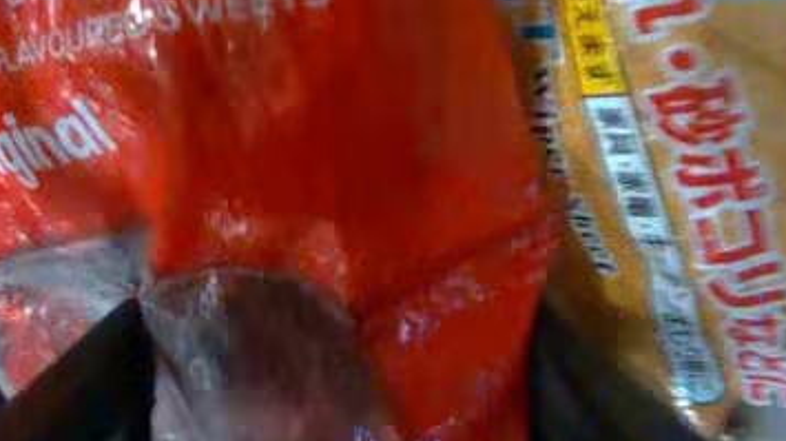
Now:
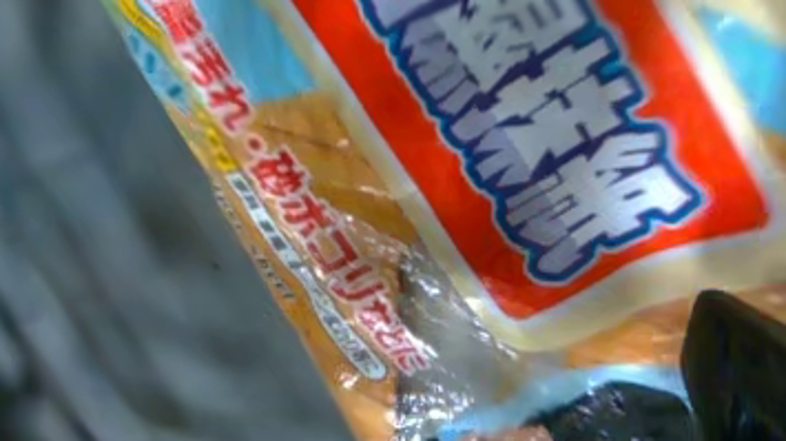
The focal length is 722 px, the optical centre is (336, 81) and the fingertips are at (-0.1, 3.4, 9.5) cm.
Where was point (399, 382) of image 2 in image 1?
[735, 412]
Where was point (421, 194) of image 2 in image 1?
out of view
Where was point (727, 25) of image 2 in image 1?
out of view
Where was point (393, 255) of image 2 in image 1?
out of view
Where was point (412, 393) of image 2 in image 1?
[747, 429]
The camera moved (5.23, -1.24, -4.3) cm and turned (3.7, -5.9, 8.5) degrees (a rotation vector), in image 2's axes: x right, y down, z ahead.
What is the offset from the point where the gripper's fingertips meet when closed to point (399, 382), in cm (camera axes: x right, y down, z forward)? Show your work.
Match in image 1: (735, 412)
Lens distortion: small
Without the rotation = (735, 412) rotated by (-3.7, 5.9, -8.5) degrees = (907, 420)
Disparity in x = 907 - 399 = 508 px
Pixels from centre = 907 - 336 = 571 px
Depth = (focal length × move right - pixels from centre × move ahead) / disparity = (722 × 5.23 - 571 × (-4.3)) / 508 = (3776.06 - (-2455.3)) / 508 = 6231.36 / 508 = 12.3 cm
Right of the camera = (x - centre x) × depth / focal length = (399 - 336) × 12.3 / 722 = 1.1 cm
Down from the camera = (y - centre y) × depth / focal length = (382 - 81) × 12.3 / 722 = 5.1 cm
Offset = (right, down, depth) - fingertips = (1.1, 5.1, 12.3) - (-0.1, 3.4, 9.5) = (1.2, 1.7, 2.8) cm
Between the fingers? no
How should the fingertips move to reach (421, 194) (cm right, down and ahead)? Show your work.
Match in image 1: out of view, so can't triangulate
Depth ≈ 10.7 cm
Right of the camera = (x - centre x) × depth / focal length = (421 - 336) × 10.7 / 722 = 1.3 cm
Down from the camera = (y - centre y) × depth / focal length = (194 - 81) × 10.7 / 722 = 1.7 cm
Offset = (right, down, depth) - fingertips = (1.3, 1.7, 10.7) - (-0.1, 3.4, 9.5) = (1.4, -1.7, 1.2) cm
Between the fingers? no
